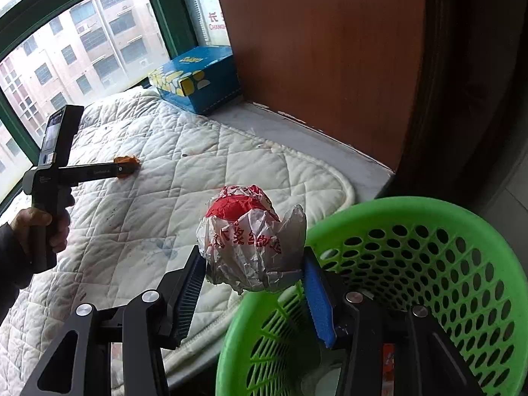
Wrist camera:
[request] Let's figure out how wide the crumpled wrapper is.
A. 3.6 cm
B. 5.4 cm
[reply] B
